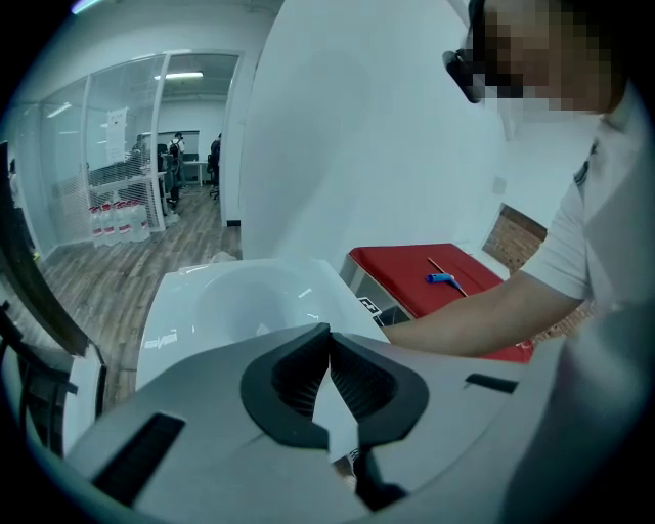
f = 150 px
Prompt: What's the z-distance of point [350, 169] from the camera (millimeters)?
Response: 409 millimeters

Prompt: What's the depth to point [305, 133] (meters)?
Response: 0.30 meters

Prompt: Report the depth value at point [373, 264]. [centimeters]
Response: 55 centimeters

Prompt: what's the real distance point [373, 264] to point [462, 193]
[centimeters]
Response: 94 centimeters

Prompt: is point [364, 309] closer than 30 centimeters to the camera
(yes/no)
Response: Yes

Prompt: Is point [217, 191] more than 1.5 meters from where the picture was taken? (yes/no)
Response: Yes

